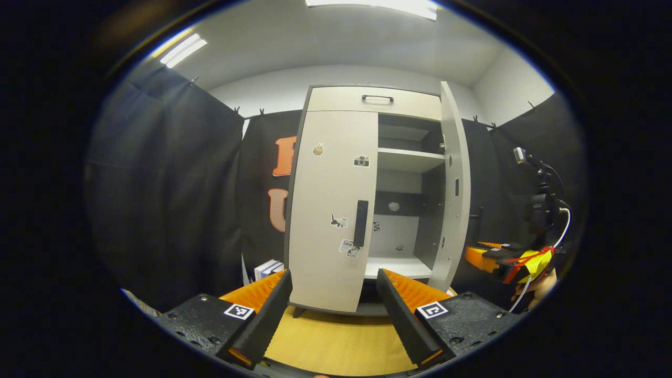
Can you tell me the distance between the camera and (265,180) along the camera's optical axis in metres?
1.12

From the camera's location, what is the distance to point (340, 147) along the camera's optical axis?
525mm

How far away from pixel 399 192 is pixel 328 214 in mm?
424

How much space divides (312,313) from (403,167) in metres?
0.82

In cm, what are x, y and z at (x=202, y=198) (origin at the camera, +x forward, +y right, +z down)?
(80.4, -81.8, 4.9)

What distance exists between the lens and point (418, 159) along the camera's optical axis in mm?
536

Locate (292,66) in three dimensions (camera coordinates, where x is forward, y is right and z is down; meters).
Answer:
(1.674, -0.596, -1.988)

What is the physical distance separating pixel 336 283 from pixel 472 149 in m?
1.06

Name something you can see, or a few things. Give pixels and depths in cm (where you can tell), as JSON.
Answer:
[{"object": "yellow wood-grain table", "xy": [342, 340]}, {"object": "shoe cabinet", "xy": [367, 100], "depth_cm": 53.6}]

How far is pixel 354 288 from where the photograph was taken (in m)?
0.48

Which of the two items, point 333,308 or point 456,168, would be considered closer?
point 456,168

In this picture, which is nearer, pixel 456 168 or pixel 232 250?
pixel 456 168

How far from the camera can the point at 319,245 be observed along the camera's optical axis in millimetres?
506

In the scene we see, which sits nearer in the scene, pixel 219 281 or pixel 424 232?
pixel 424 232

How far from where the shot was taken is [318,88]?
582 millimetres

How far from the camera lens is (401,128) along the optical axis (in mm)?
612

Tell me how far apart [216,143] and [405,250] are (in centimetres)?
137.6

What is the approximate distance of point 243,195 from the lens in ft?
3.69
